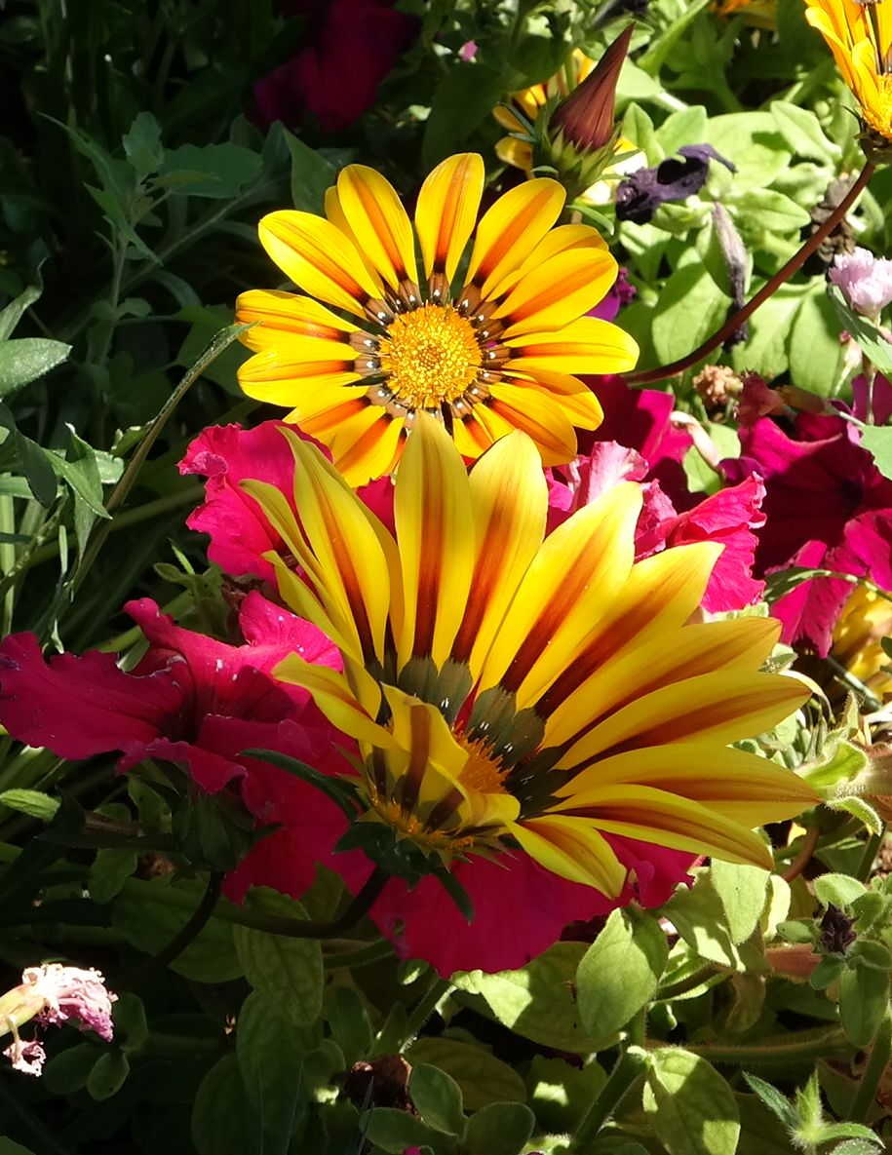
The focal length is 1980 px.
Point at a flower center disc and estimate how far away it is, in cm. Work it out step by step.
Location: (430, 357)
Endpoints: (409, 407), (449, 305)
Size in the image = sqrt((449 - 409)^2 + (407 - 305)^2) = 110 px
Physical size ≈ 2.1 cm
Depth = focal length * physical size / size in the image = 1980 * 2.1 / 110 = 37.8 cm
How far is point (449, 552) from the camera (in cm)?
26.9
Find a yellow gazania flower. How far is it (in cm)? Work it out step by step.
Location: (530, 666)
Endpoints: (249, 485), (780, 818)
Size in the image = sqrt((780 - 249)^2 + (818 - 485)^2) = 627 px
Physical size ≈ 8.5 cm
Depth = focal length * physical size / size in the image = 1980 * 8.5 / 627 = 26.8 cm
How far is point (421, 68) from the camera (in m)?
0.493
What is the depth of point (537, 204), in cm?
35.0
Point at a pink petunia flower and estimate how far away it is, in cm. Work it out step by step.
Location: (669, 523)
Endpoints: (561, 466), (764, 584)
Size in the image = sqrt((764 - 561)^2 + (584 - 466)^2) = 235 px
Physical size ≈ 3.8 cm
Depth = focal length * physical size / size in the image = 1980 * 3.8 / 235 = 32.0 cm
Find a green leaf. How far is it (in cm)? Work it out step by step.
Location: (619, 974)
Endpoints: (594, 1048), (644, 913)
Size in the image = sqrt((644 - 594)^2 + (1048 - 913)^2) = 144 px
Physical size ≈ 2.2 cm
Depth = focal length * physical size / size in the image = 1980 * 2.2 / 144 = 30.2 cm
